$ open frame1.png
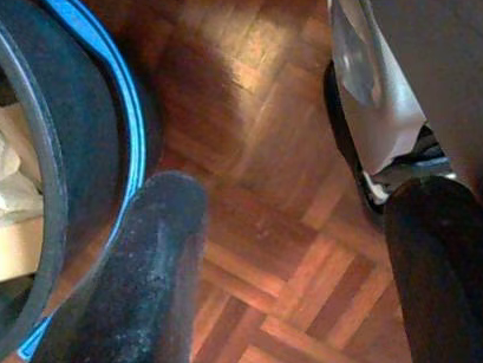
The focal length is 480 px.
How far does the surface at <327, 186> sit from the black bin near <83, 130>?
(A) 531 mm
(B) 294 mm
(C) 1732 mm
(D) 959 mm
B
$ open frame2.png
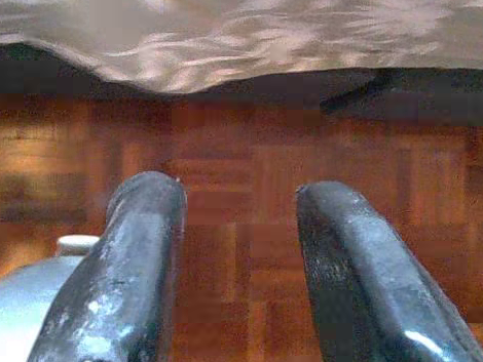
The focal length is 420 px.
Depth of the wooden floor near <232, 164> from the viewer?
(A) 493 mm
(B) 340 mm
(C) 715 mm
C
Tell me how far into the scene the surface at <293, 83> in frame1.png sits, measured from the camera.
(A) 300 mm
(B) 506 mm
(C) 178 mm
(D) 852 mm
B
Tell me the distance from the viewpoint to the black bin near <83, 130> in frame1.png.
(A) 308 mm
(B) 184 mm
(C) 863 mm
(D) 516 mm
A
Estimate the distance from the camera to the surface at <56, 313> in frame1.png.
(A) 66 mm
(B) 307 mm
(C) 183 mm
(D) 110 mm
A
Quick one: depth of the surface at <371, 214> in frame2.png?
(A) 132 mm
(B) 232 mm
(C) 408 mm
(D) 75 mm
D
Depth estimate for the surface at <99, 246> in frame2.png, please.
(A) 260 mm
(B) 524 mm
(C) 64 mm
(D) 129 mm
C
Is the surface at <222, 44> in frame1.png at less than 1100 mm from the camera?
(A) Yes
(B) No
A
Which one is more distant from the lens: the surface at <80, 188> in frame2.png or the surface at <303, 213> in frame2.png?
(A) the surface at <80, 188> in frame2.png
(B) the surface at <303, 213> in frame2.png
A
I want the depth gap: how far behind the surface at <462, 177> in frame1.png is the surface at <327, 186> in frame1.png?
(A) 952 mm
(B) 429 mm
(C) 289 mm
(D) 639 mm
B
